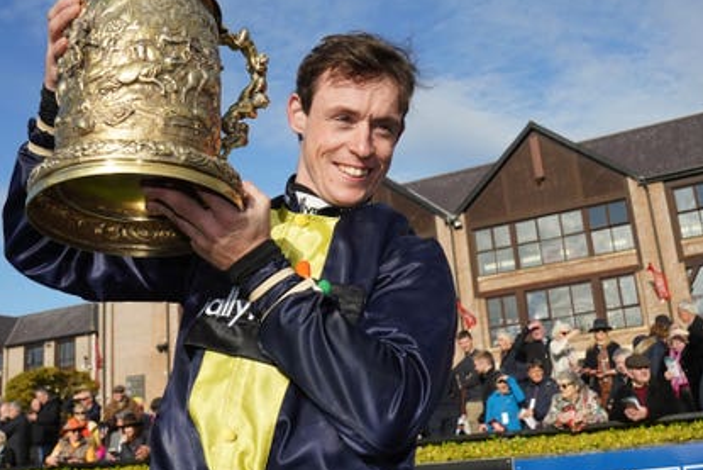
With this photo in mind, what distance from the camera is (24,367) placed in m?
52.5

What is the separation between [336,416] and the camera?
5.56 feet

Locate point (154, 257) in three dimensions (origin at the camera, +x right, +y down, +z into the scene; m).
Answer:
(-0.60, 0.07, 2.29)

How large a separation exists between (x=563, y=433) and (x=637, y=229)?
26487mm

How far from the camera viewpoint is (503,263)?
3457 centimetres

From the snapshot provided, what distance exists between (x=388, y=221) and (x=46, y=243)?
107cm

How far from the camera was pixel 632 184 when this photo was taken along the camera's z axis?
3302cm

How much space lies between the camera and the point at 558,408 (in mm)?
10467

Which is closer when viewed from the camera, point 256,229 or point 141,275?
point 256,229

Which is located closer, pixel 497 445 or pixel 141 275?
pixel 141 275

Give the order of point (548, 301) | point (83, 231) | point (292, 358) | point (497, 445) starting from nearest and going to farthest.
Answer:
1. point (292, 358)
2. point (83, 231)
3. point (497, 445)
4. point (548, 301)

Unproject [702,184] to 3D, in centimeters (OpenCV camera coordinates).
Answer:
(1512, -220, 3247)

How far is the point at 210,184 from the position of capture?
172 cm

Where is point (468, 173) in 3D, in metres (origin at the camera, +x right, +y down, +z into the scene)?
(6.21, -3.25, 39.80)

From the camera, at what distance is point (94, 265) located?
2.37 meters

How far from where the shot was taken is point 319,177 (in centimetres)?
234

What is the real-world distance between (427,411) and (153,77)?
3.49 ft

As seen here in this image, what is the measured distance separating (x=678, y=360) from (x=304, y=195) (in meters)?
8.80

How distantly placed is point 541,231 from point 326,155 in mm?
33139

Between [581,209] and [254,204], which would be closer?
[254,204]

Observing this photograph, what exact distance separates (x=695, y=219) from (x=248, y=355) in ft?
110

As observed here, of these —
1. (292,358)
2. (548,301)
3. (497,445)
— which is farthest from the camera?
(548,301)

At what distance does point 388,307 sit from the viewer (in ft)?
6.32
